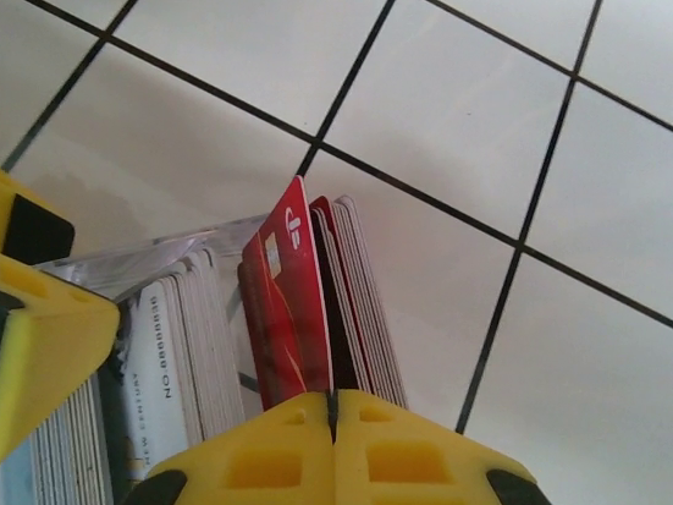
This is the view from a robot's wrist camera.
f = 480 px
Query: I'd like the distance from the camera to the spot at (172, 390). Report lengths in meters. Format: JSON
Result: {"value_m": 0.11}
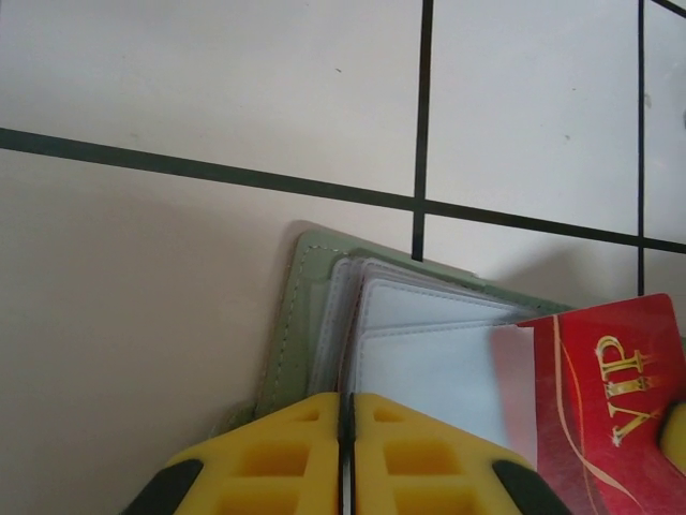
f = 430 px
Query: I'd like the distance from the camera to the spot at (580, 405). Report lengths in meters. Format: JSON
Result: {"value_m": 0.11}
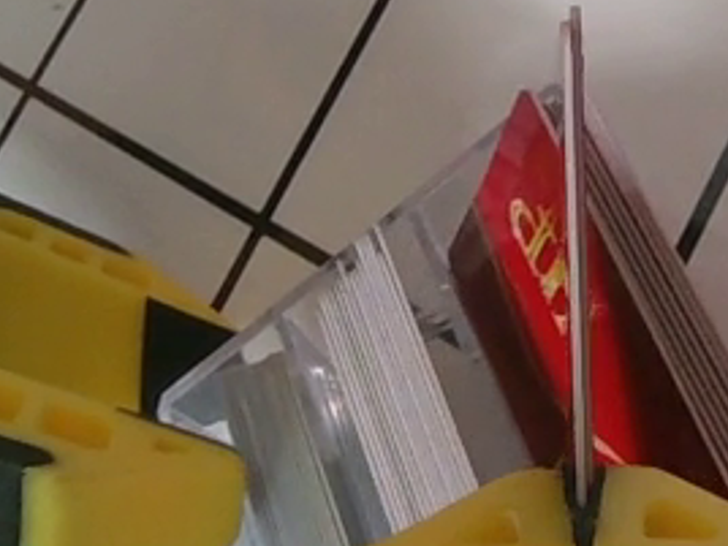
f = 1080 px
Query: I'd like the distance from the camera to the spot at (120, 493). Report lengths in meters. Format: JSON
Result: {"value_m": 0.16}
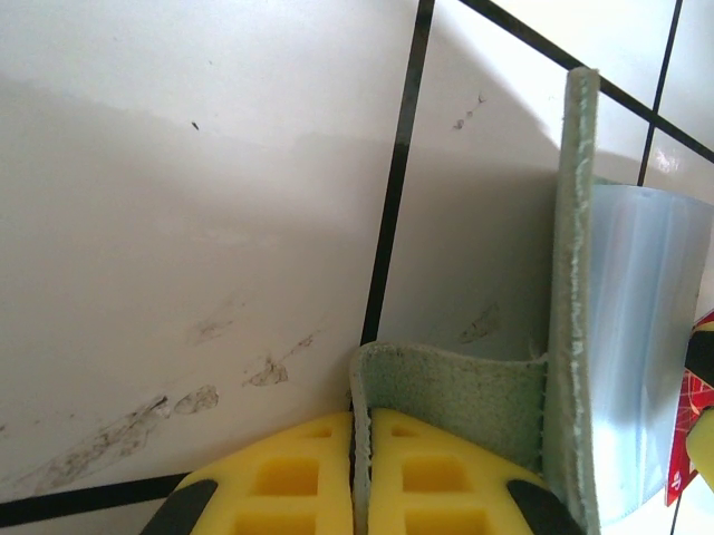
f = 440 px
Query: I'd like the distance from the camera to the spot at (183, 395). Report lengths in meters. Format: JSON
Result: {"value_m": 0.07}
